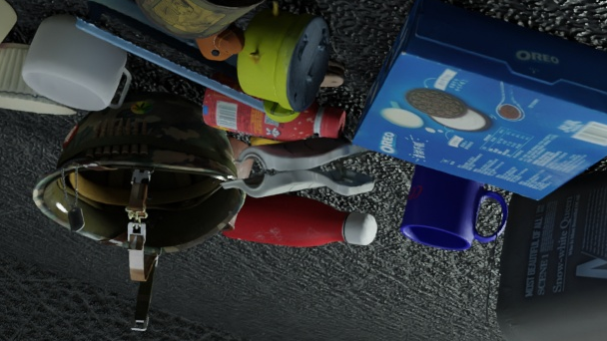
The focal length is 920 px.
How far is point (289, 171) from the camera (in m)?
0.901
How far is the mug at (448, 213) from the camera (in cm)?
101.4
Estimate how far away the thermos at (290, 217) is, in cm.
129.4
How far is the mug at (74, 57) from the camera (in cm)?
93.9
